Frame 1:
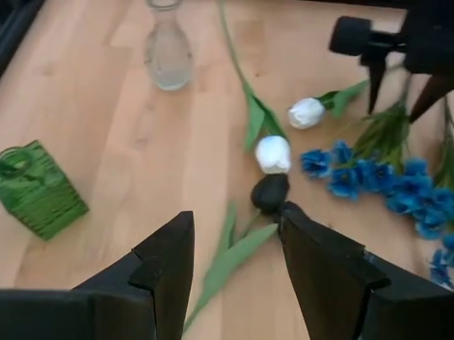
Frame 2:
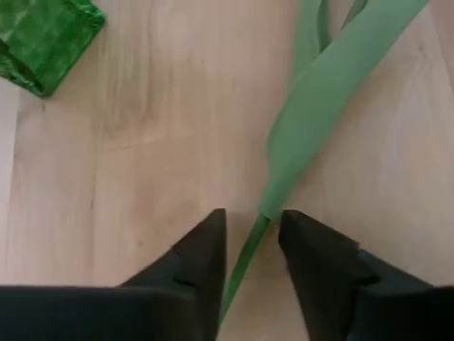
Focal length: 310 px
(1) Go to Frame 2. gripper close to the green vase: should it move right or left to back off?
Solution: right
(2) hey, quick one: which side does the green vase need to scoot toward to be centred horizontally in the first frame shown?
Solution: right
